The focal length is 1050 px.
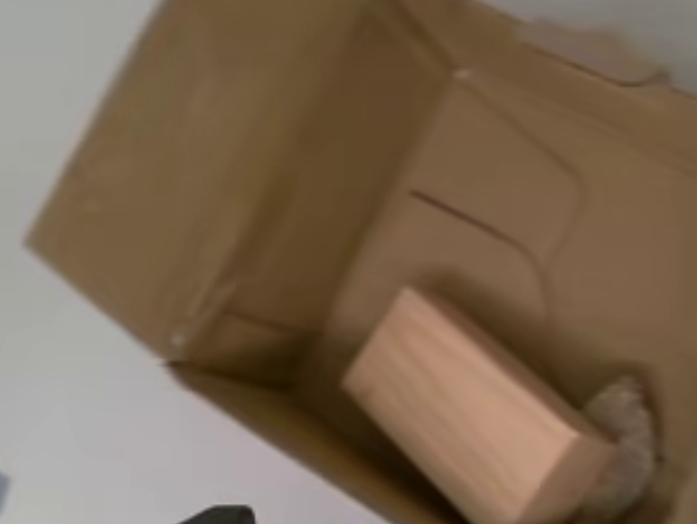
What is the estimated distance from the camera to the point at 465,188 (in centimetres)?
53.9

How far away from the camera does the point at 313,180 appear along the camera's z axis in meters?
0.50

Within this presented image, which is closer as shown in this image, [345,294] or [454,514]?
[454,514]

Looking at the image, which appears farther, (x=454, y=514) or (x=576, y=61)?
(x=454, y=514)

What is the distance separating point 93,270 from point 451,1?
18.4 cm

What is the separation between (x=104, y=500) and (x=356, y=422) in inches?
6.44

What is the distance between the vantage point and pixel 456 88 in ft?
1.82

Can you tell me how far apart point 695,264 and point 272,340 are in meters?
0.21

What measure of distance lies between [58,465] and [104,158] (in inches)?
10.10

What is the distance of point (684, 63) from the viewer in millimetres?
509

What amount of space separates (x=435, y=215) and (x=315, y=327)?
84mm

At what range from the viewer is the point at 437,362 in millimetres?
472

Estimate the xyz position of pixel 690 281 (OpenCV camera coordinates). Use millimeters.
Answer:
(158, 8, 473)

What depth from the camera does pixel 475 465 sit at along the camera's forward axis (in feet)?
1.45

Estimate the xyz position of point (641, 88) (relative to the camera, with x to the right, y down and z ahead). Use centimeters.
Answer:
(11.3, -6.7, 40.3)

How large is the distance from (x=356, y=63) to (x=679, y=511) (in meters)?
0.25

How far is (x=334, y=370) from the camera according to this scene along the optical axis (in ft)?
1.80

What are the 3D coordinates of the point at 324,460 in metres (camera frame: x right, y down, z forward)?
(-0.010, 0.084, 0.450)

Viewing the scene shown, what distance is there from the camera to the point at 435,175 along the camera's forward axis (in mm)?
548

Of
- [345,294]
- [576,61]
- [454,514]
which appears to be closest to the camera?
[576,61]

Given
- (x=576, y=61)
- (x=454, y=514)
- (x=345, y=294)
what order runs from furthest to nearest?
1. (x=345, y=294)
2. (x=454, y=514)
3. (x=576, y=61)

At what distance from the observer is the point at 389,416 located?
482mm

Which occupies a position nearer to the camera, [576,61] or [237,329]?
[576,61]
